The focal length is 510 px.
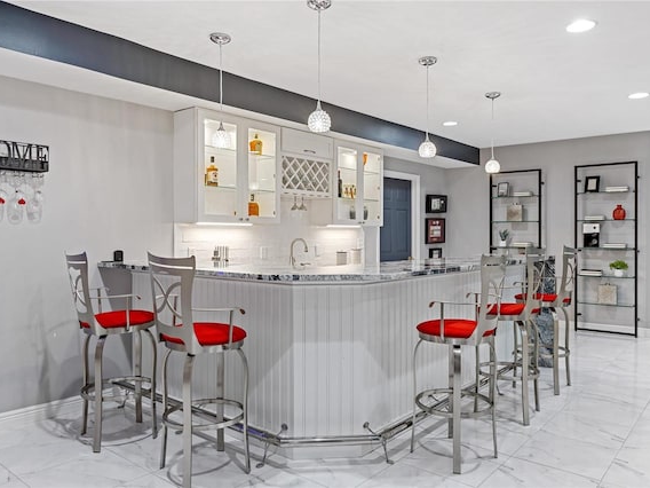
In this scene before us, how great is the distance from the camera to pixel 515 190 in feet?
24.1

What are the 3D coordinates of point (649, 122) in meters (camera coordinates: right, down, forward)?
(3.75, -1.41, 5.77)

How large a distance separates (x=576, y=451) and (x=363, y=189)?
368 centimetres

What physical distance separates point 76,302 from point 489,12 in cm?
317

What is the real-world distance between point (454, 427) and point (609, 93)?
365 cm

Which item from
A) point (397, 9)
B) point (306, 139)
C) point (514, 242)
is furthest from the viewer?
point (514, 242)

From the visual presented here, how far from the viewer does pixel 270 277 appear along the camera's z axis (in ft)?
9.29

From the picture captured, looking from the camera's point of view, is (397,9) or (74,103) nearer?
(397,9)

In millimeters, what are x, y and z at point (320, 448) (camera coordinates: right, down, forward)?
(-22, 1163, 2882)

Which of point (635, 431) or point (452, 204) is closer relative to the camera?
point (635, 431)

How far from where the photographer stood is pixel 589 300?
6.67 meters

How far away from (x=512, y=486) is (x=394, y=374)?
904 millimetres

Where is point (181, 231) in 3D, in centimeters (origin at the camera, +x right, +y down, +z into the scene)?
(-127, -11, 450)

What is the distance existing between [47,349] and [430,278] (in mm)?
2765

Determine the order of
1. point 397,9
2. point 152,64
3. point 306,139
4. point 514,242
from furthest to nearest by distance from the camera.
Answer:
point 514,242 → point 306,139 → point 152,64 → point 397,9

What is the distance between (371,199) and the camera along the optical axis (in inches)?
243

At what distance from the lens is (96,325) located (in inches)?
119

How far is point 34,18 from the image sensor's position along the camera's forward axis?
3.07 meters

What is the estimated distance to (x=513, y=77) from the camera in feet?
13.8

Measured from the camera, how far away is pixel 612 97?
4815mm

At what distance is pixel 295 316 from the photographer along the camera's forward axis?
9.37 ft

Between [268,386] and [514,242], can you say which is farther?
[514,242]

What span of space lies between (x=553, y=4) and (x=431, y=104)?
7.15ft
